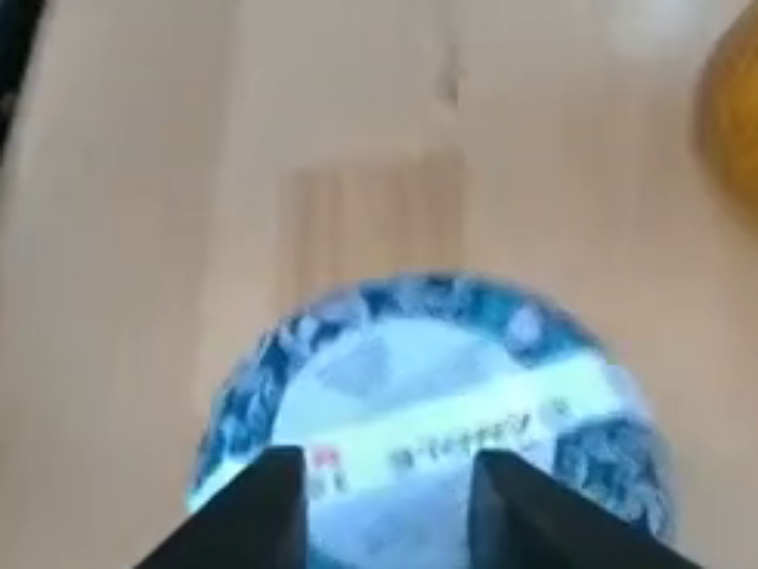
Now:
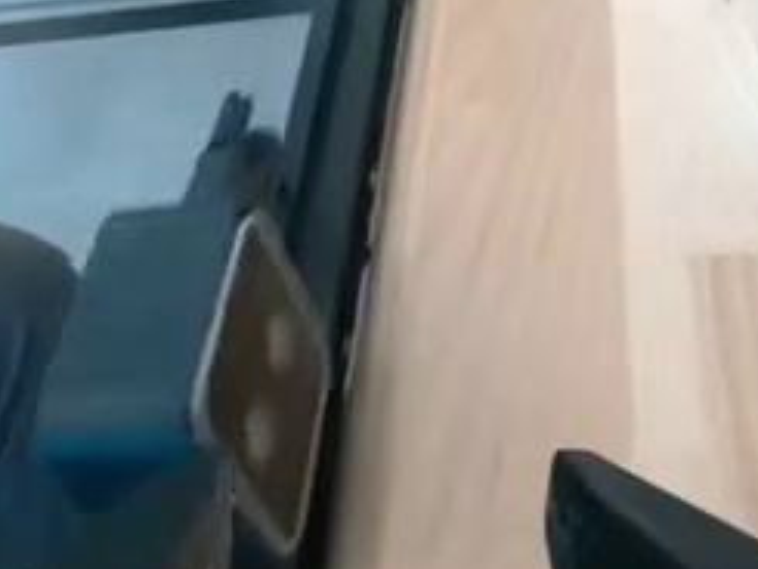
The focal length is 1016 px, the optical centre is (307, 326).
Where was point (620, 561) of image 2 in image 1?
on the gripper
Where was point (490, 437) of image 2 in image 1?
[65, 369]
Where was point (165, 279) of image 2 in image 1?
out of view
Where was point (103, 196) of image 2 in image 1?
out of view
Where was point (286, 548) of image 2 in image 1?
out of view
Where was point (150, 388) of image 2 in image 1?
out of view
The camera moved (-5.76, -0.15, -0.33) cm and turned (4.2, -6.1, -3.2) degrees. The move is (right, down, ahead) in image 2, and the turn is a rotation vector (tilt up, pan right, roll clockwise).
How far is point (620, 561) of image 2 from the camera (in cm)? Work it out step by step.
In image 1: it moves with the camera, so can't triangulate
Depth by eye ≈ 8.8 cm
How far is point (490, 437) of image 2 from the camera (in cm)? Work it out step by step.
In image 1: (65, 369)
Lens distortion: small
Corrected for the turn = (65, 369) rotated by (-4.2, 6.1, 3.2) degrees = (172, 432)
Parallax in x = 172 − 490 = -318 px
Pixels from centre = 172 − 307 = -135 px
Depth = (focal length × move right − pixels from centre × move ahead) ÷ parallax = (1016 × (-5.76) − (-135) × (-0.33)) ÷ (-318) = (-5852.16 − 44.55) ÷ (-318) = -5896.71 ÷ (-318) = 18.5 cm
